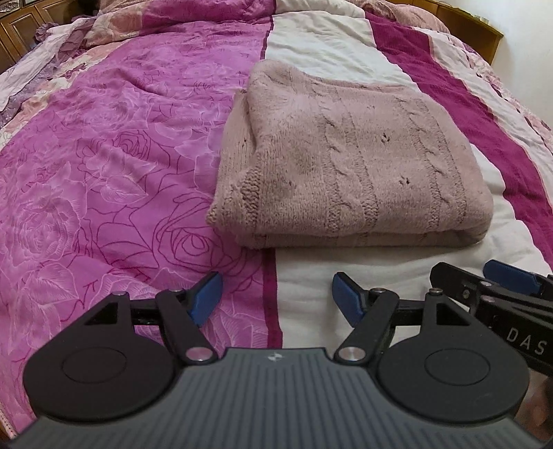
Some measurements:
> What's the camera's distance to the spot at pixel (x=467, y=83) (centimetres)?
43.2
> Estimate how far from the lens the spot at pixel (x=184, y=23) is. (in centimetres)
54.5
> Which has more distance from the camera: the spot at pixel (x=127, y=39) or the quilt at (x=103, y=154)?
spot at pixel (x=127, y=39)
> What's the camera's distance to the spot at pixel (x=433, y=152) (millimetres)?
176
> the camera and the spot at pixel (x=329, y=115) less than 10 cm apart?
no
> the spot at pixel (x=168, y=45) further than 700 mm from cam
no
